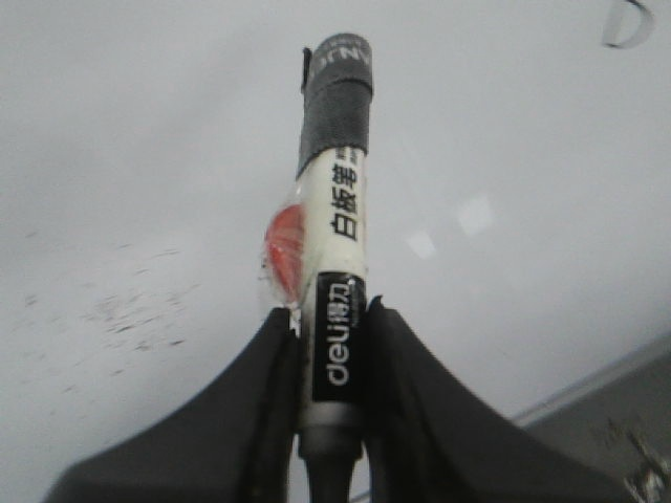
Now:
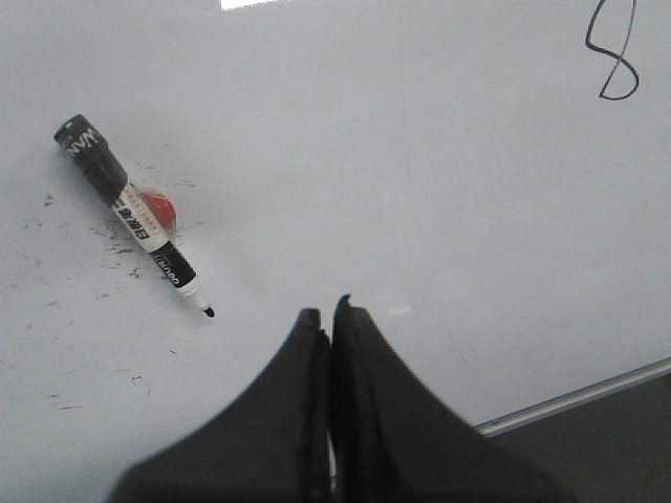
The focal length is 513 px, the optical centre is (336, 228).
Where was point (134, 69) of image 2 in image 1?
[89, 150]
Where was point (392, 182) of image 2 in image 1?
[400, 204]
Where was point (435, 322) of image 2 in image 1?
[469, 329]
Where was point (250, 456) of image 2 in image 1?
on the gripper
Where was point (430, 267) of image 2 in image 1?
[455, 279]
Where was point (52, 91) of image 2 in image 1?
[6, 193]
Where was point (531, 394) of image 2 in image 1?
[580, 375]
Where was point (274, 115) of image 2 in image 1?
[255, 164]
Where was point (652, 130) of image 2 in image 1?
out of view
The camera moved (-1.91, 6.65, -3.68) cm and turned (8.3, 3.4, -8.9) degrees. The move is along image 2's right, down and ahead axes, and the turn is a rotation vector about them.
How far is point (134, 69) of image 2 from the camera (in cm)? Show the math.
Match in image 1: (89, 150)
Lens distortion: small
With the camera's turn undone = (89, 150) rotated by (-8.3, -3.4, 8.9) degrees = (65, 183)
Disparity in y = 183 - 69 = 114 px
Pixels from centre = 183 - 228 = -45 px
Depth = (focal length * move down - pixels from centre * move ahead) / disparity = (513 * 6.65 - (-45) * (-3.68)) / 114 = (3411.45 - 165.6) / 114 = 3245.85 / 114 = 28.5 cm
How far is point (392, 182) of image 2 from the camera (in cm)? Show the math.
Match in image 1: (400, 204)
Lens distortion: small
With the camera's turn undone = (400, 204) rotated by (-8.3, -3.4, 8.9) degrees = (367, 286)
Disparity in y = 286 - 182 = 104 px
Pixels from centre = 286 - 228 = 58 px
Depth = (focal length * move down - pixels from centre * move ahead) / disparity = (513 * 6.65 - 58 * (-3.68)) / 104 = (3411.45 - (-213.44)) / 104 = 3624.89 / 104 = 34.9 cm
